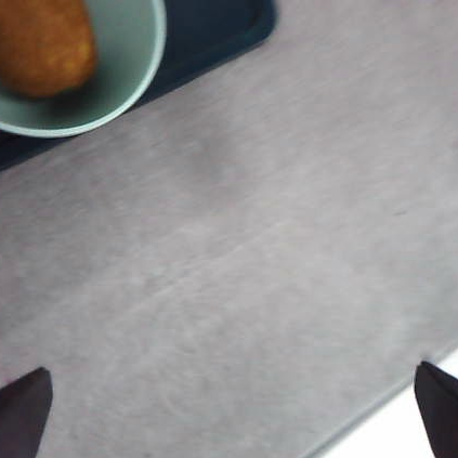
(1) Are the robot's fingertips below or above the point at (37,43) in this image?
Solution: The robot's fingertips appear below the point at (37,43) in the image.
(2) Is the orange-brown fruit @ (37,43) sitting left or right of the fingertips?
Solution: Left for the orange-brown fruit @ (37,43).
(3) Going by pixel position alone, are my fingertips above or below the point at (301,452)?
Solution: The fingertips appear above the point at (301,452) in the picture.
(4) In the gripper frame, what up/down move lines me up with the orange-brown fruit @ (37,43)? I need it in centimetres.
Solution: The gripper should go 8.6 centimetres up.
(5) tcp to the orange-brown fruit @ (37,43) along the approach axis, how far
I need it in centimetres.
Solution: Around 16.1 centimetres forward.
